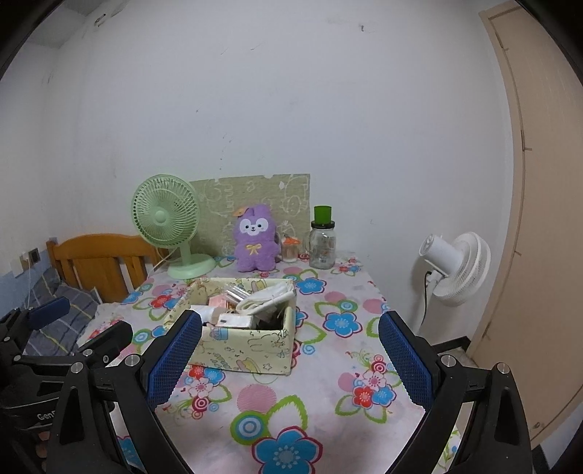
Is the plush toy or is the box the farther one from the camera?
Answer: The plush toy is more distant.
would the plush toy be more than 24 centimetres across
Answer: Nope.
